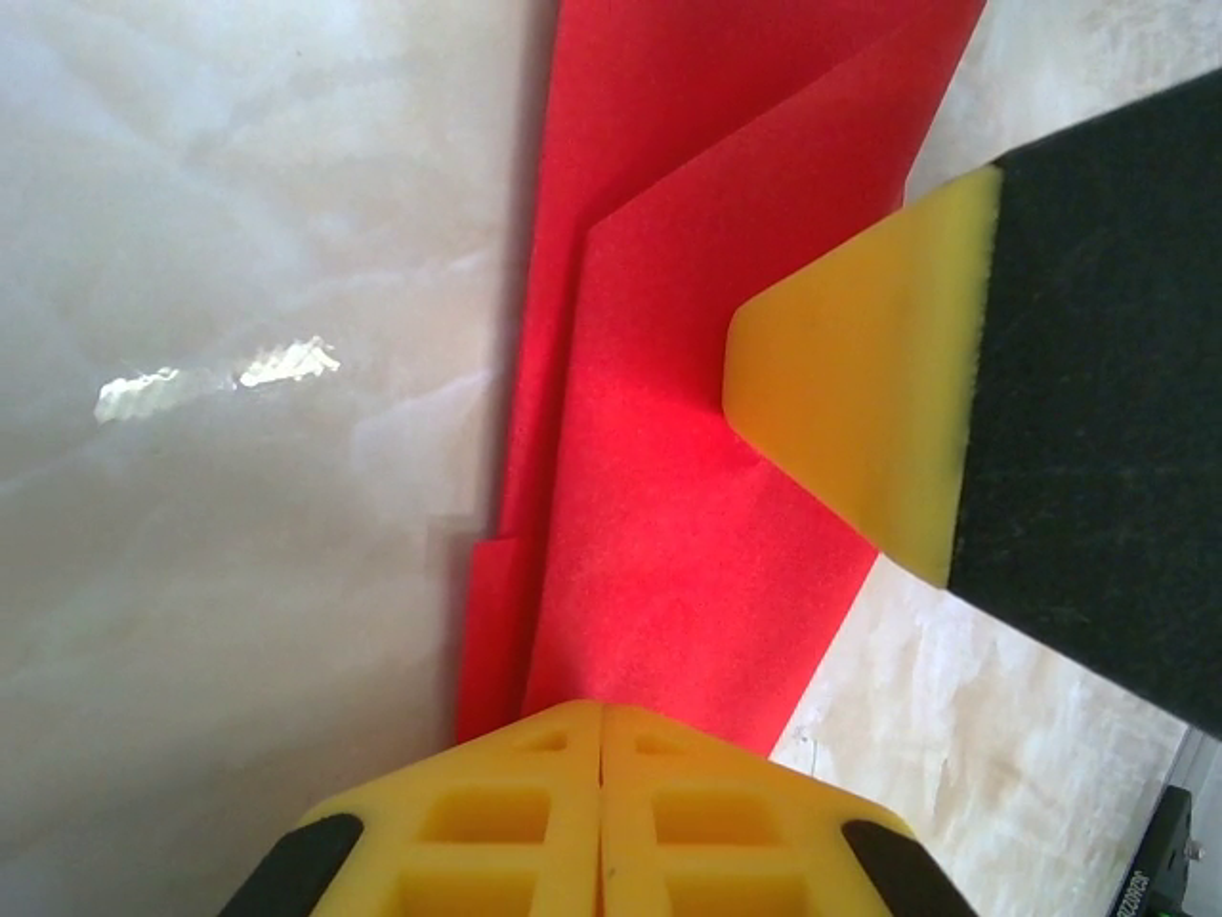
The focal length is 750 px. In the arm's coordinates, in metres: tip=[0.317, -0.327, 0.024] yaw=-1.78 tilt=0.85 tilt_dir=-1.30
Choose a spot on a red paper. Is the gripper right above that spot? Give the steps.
Red paper: at (701, 581)
Where the gripper would land: (568, 722)
Gap right in the image ≈ 0.024 m
Gap up in the image ≈ 0.015 m
Image right, in the arm's axes = (cos(yaw), sin(yaw)) = (cos(-1.78), sin(-1.78)) = (-0.208, -0.978)
Image up, in the arm's axes = (-sin(yaw), cos(yaw)) = (0.978, -0.208)
Move = gap right · image right + gap up · image up = 0.024 · (-0.208, -0.978) + 0.015 · (0.978, -0.208) = (0.010, -0.027) m
Target = tip + move = (0.317, -0.327) + (0.010, -0.027) = (0.327, -0.354) m
Length of the move = √(0.010² + (-0.027)²) = 0.029 m
Lined up (within 0.02 m)? 0.029 ≥ 0.02, so no
